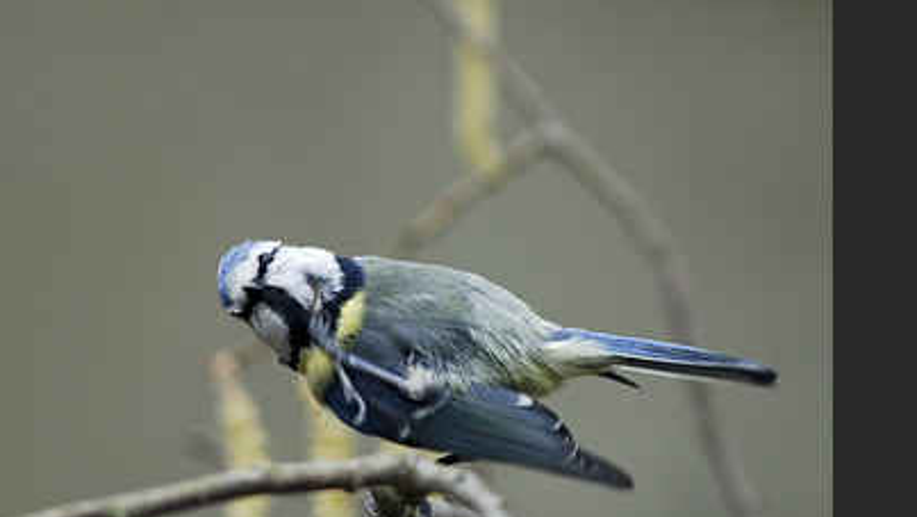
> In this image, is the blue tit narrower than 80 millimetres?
yep
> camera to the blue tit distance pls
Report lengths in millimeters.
428 millimetres
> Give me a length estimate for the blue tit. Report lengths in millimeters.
110 millimetres
